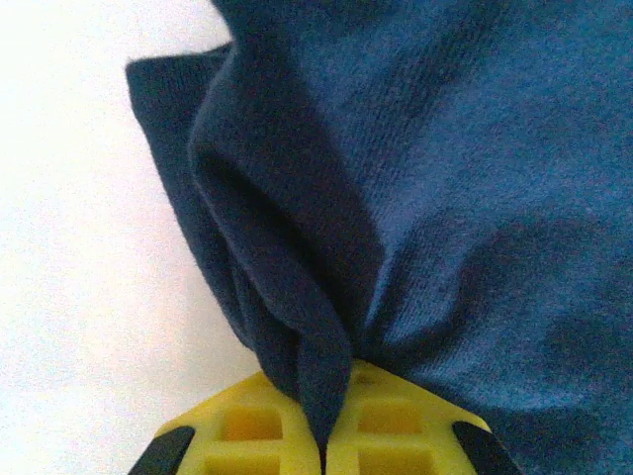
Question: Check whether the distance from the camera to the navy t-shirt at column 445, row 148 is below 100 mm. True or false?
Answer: true

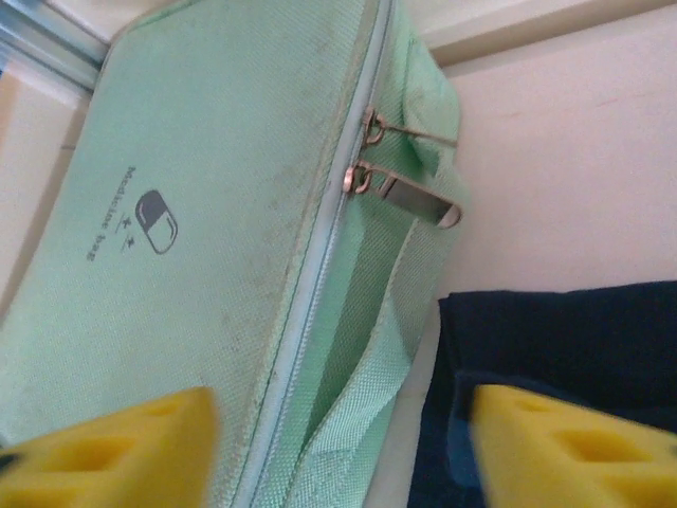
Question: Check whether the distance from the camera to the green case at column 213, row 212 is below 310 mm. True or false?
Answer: true

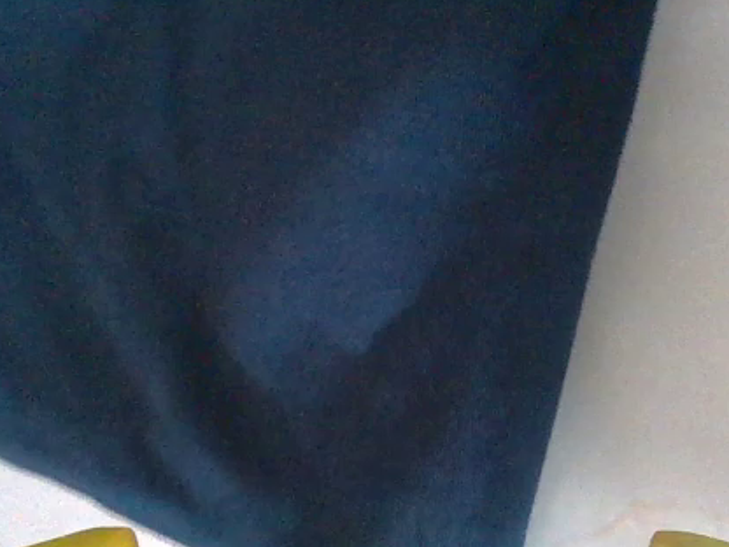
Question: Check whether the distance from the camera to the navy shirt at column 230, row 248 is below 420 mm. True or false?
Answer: true

